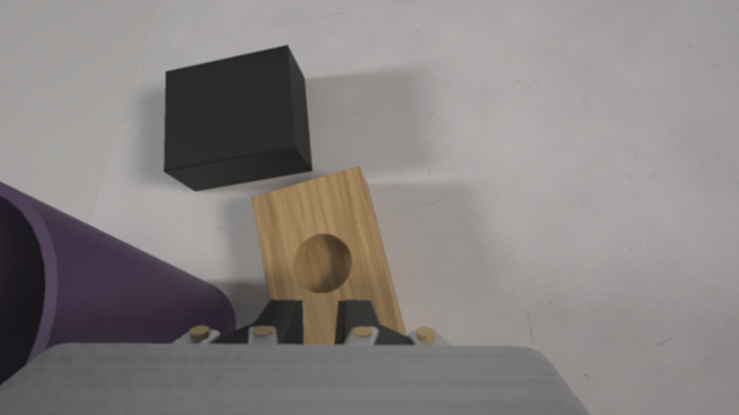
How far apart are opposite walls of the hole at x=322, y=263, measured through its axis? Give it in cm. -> 2.4
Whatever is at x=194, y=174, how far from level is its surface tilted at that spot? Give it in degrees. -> 90
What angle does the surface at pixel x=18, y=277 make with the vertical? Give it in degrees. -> 5
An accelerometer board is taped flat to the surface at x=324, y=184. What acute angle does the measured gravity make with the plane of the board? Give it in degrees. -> 90
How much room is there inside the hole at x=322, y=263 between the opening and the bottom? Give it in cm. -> 1.0
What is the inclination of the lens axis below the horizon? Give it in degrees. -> 71
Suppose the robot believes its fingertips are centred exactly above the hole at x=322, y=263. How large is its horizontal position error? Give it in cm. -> 2.7
